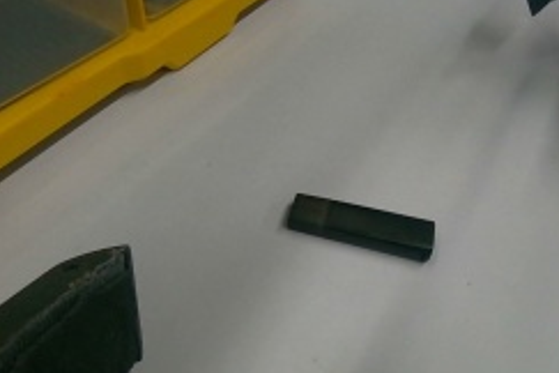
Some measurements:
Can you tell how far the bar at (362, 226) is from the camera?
The camera is 20.6 cm from the bar at (362, 226).
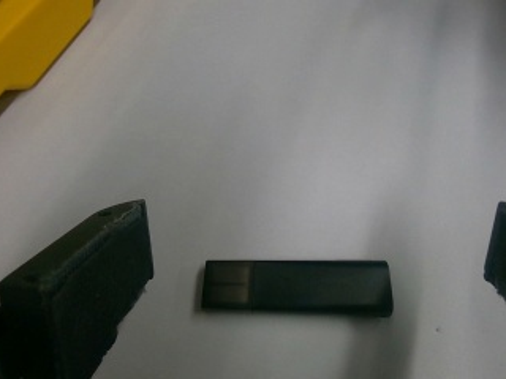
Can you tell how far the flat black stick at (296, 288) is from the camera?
The camera is 11.0 cm from the flat black stick at (296, 288).
